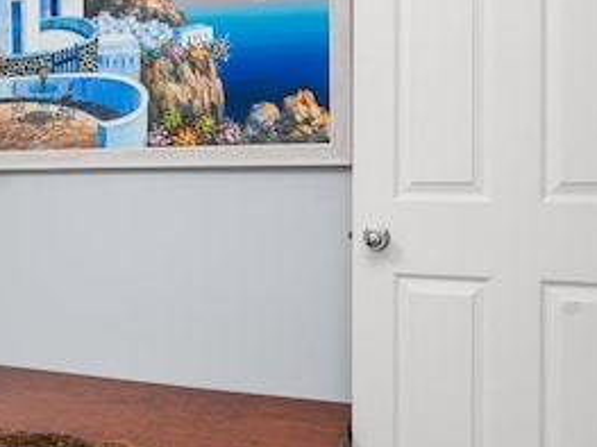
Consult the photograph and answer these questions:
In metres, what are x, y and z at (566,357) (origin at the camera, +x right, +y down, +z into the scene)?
(0.64, 0.32, 1.63)

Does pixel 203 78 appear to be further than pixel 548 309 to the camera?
Yes

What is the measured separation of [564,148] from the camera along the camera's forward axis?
1624mm

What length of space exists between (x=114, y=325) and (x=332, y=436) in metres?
0.87

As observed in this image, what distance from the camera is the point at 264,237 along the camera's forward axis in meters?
2.01

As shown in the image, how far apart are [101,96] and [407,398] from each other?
4.28 ft

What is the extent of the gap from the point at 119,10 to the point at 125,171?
0.50 m

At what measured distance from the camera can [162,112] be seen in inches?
81.4

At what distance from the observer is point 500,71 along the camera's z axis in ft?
5.43

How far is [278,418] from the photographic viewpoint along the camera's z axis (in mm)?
1795

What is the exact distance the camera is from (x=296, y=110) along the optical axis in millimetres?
1930

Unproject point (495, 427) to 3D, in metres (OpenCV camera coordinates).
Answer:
(0.48, 0.50, 1.68)

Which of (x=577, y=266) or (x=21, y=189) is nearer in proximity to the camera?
(x=577, y=266)

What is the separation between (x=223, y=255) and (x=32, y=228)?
0.71m

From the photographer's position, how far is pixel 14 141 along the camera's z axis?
7.41ft

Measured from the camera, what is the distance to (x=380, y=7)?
1.74 m

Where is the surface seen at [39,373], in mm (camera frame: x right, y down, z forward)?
(-853, 494, 2214)

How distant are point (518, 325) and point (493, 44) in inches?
27.0

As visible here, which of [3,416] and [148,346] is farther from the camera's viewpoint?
[148,346]

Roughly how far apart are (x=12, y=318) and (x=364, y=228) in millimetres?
1308

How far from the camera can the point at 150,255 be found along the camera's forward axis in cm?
213
